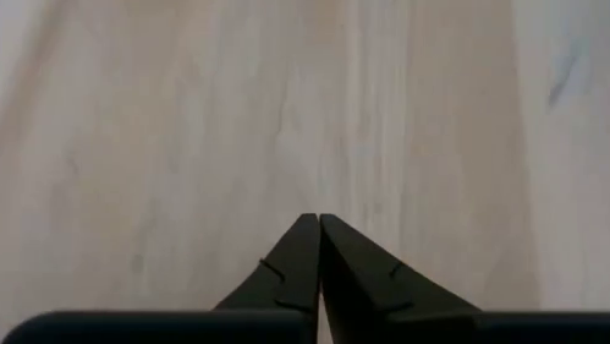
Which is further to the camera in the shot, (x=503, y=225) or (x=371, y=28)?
(x=371, y=28)

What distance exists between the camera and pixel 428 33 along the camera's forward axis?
0.555ft

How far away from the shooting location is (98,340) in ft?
0.113

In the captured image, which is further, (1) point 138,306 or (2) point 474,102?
(2) point 474,102

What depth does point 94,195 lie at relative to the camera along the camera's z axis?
5.13 inches

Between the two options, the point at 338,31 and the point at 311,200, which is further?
the point at 338,31

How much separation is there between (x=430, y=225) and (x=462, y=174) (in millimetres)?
24

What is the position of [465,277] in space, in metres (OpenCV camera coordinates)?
(0.053, 0.035, 0.136)

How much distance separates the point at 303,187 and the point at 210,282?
0.044 m

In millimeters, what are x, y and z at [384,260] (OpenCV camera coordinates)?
(15, 17, 77)

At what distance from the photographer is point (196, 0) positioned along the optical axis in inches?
6.37

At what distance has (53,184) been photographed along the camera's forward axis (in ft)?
0.426

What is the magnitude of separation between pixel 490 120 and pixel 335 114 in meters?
0.061

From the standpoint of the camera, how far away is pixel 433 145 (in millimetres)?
151

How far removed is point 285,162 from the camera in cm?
14.2

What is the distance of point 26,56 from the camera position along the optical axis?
0.144 m

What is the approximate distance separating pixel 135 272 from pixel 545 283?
136mm

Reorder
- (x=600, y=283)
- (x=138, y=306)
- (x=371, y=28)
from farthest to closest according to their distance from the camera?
(x=371, y=28) → (x=600, y=283) → (x=138, y=306)

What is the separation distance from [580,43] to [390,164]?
106mm

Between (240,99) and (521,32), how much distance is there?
0.125 m

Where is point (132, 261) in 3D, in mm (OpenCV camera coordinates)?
(-56, 29, 125)

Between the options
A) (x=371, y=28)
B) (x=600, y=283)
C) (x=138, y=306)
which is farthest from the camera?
(x=371, y=28)

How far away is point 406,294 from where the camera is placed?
6.4 centimetres
